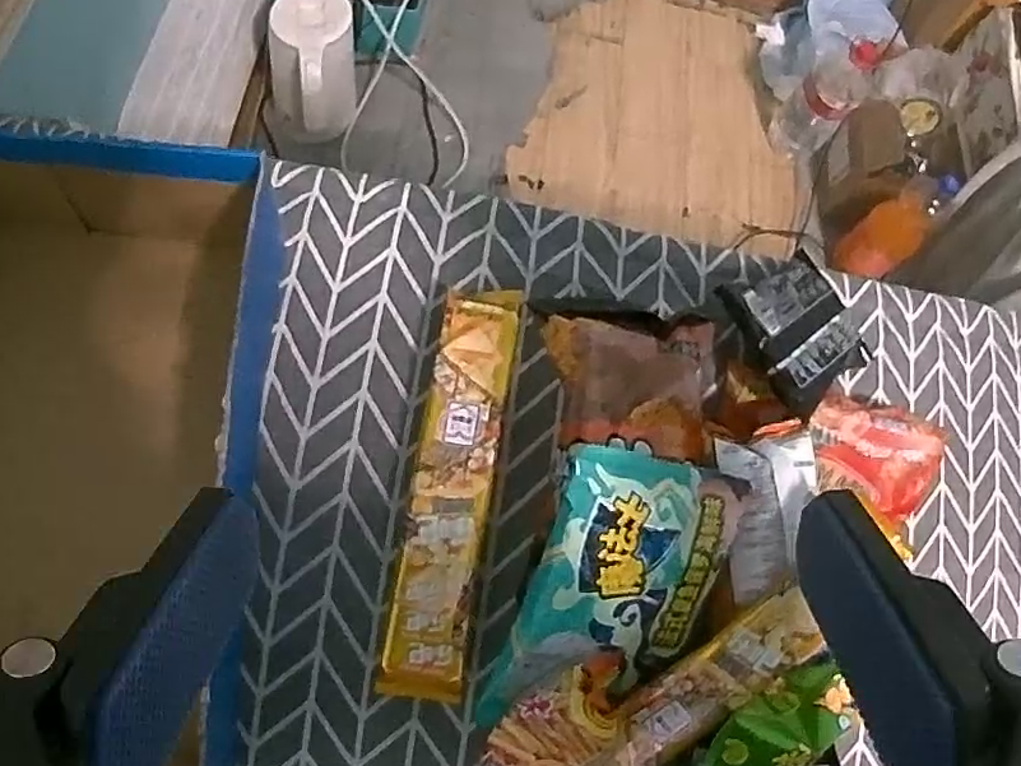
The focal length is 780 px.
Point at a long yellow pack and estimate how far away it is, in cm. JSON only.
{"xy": [451, 498], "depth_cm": 37.8}
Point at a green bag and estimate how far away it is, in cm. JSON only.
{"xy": [769, 737], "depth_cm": 31.6}
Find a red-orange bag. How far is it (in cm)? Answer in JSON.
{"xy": [878, 444], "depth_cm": 42.7}
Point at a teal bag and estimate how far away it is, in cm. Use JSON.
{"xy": [616, 572], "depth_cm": 33.8}
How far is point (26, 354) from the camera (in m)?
0.384
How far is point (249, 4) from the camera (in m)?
1.107
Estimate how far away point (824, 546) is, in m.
0.101
